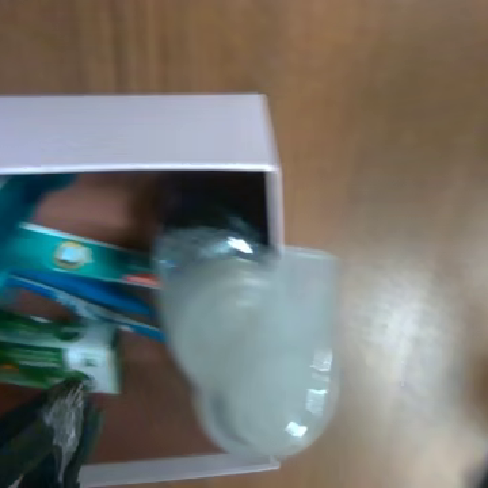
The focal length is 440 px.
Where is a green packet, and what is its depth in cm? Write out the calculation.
Position in the image: (49, 250)
Endpoints: (82, 275), (87, 239)
Size in the image = √((87 − 82)² + (275 − 239)²) = 36 px
True size ≈ 2.1 cm
Distance from the camera = focal length × true size / size in the image = 440 × 2.1 / 36 = 25.7 cm
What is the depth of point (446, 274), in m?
0.315
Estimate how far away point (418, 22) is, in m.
0.217
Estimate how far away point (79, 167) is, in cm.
14.6
